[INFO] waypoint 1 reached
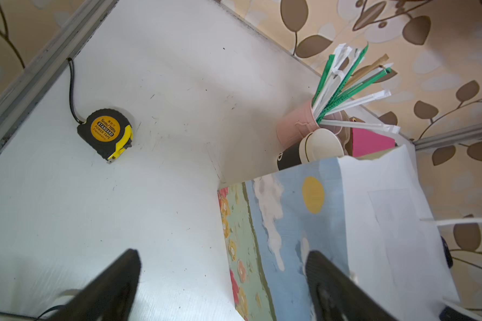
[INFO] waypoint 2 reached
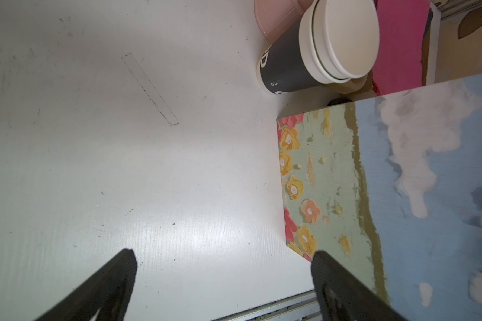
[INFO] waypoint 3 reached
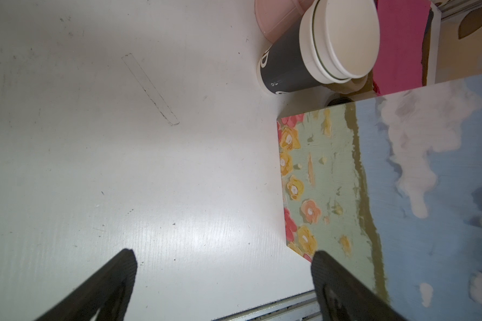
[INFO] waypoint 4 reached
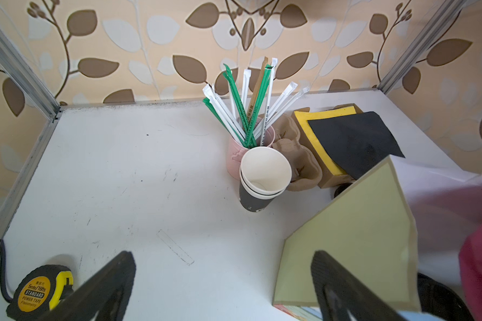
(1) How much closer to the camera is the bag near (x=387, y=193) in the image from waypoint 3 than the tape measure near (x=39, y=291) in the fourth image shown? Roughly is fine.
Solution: 99mm.
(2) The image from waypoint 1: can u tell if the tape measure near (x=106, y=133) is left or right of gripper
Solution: Left.
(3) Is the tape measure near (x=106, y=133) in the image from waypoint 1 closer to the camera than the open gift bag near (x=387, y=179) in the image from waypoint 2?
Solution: No.
